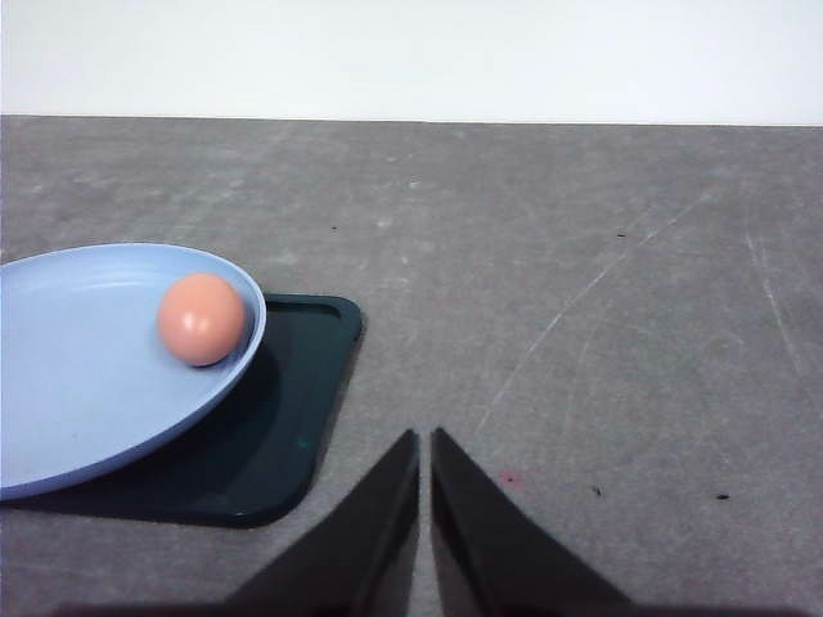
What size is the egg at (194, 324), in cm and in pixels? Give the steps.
Physical size ~ 4.4 cm
Edges: (169, 350), (232, 287)
Apparent size = sqrt((232 - 169)**2 + (350 - 287)**2) = 89 px
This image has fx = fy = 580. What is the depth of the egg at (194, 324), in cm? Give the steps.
Distance from the camera = focal length * physical size / apparent size = 580 * 4.4 / 89 = 28.7 cm
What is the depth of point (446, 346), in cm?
33.7
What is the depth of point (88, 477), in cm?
23.5
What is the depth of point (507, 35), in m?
0.638
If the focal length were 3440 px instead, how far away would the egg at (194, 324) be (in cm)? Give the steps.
Distance from the camera = focal length * physical size / apparent size = 3440 * 4.4 / 89 = 170.1 cm
